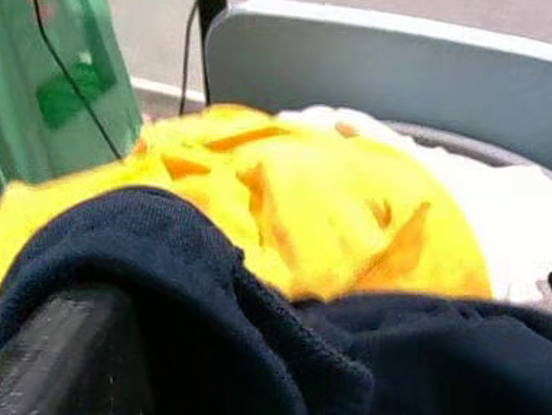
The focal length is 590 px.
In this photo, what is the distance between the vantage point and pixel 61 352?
6.5 cm

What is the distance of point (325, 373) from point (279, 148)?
20.7 cm

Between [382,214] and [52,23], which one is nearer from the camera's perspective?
[382,214]

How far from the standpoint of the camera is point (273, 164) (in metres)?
0.288

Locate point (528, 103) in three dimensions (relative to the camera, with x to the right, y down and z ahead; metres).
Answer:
(0.160, -0.066, 0.361)

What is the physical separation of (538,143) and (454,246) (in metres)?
0.170

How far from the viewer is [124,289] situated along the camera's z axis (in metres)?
0.078

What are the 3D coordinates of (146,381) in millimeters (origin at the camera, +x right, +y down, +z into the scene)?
(-18, 24, 82)

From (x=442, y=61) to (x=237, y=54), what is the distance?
147 mm

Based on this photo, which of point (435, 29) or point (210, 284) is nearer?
point (210, 284)

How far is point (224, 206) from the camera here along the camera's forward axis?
274mm

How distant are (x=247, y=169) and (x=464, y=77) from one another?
0.552 ft

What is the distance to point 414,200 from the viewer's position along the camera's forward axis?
250mm

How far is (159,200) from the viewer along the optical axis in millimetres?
90

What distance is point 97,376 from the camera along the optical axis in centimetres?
6.8

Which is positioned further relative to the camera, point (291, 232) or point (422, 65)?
point (422, 65)

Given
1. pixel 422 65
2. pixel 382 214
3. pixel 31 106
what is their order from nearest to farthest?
1. pixel 382 214
2. pixel 422 65
3. pixel 31 106

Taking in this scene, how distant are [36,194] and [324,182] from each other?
141 millimetres

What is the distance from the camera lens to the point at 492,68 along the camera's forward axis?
361 millimetres

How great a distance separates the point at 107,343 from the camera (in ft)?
0.230

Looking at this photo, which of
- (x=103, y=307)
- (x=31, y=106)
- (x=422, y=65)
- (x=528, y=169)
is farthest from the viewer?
(x=31, y=106)

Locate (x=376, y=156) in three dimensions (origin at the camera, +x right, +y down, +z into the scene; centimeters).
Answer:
(4.8, -2.3, 27.2)
